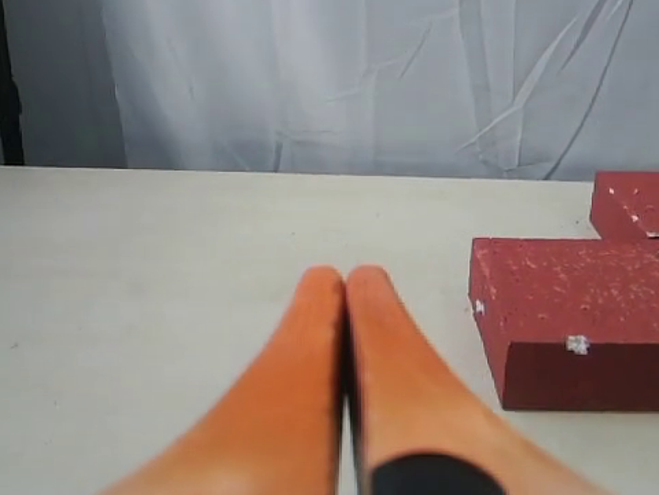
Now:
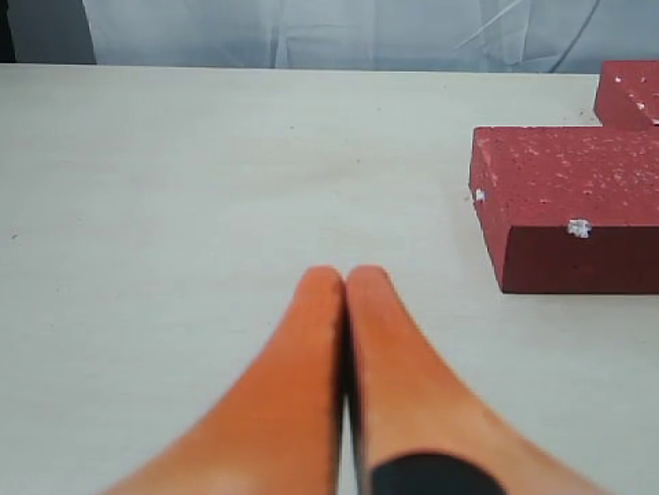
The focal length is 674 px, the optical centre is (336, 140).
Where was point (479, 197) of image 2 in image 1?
[479, 308]
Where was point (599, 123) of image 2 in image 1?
[594, 234]
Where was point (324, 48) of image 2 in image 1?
[325, 153]
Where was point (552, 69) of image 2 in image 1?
[547, 175]
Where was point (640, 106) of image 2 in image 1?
[634, 218]
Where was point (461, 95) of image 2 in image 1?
[459, 202]
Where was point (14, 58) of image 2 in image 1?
[23, 161]
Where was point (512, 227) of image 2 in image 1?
[512, 343]
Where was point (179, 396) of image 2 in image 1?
out of view
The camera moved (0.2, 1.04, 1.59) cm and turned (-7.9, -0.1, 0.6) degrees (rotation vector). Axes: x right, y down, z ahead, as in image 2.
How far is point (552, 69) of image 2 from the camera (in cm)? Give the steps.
Match in image 1: (547, 175)
Lens distortion: small
Without the rotation = (547, 175) rotated by (7.9, 0.1, -0.6) degrees = (549, 80)
Disparity in y = 80 − 69 = 11 px
Pixels from centre = 80 − 140 = -60 px
Depth = (focal length × move down − pixels from centre × move ahead) / disparity = (674 × 1.04 − (-60) × 1.59) / 11 = (700.96 − (-95.4)) / 11 = 796.36 / 11 = 72.4 cm
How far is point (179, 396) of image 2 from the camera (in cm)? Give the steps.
Match in image 1: out of view, so can't triangulate
Estimated depth ≈ 33.5 cm
